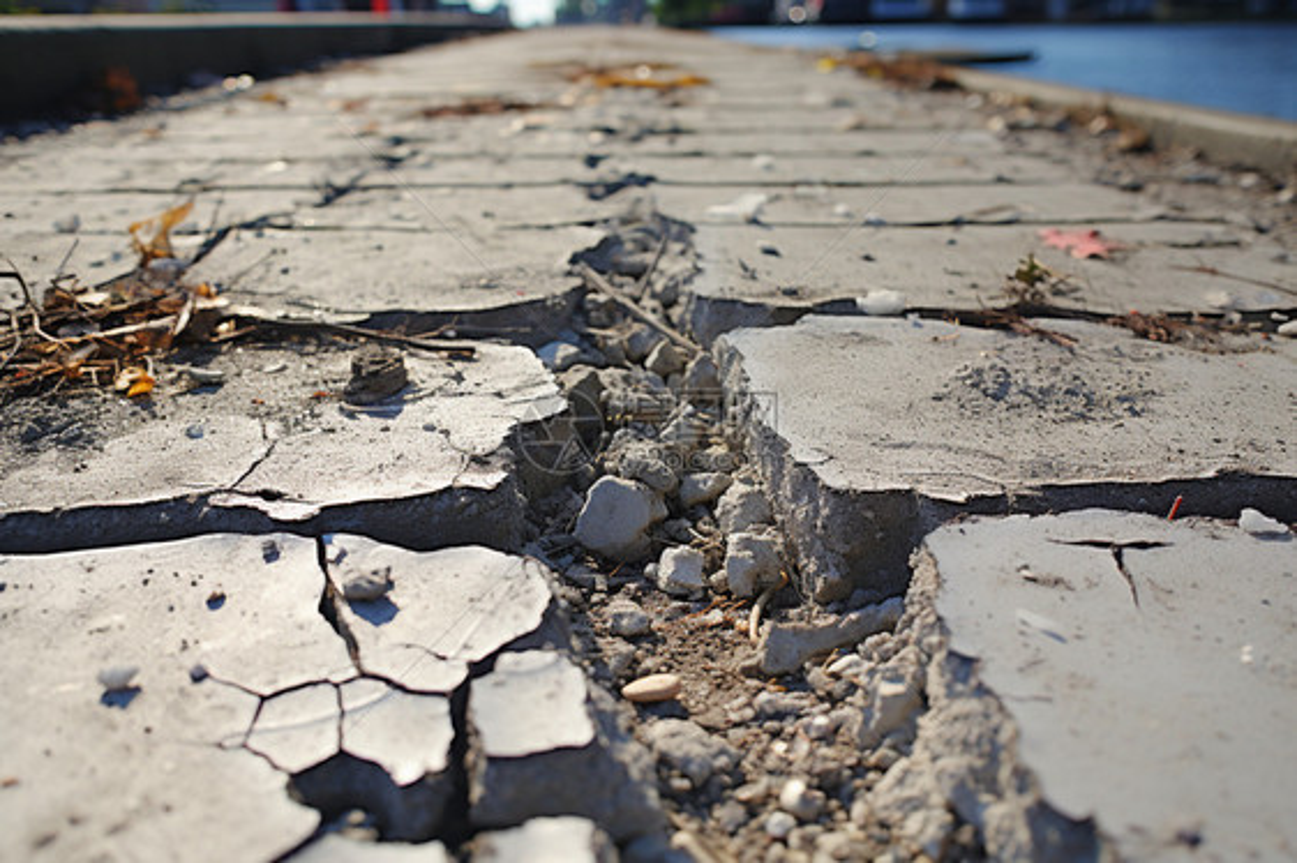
Measured from the camera, the dead leaf at (1081, 243) is 43.8in away.
Looking through the camera, the crumbling concrete chunk at (437, 608) is about 25.1in away.
Of the surface at (1, 402) and the surface at (829, 654), the one farther from the camera is the surface at (1, 402).
In this image, the depth of the surface at (395, 453) is roughly 29.1in.
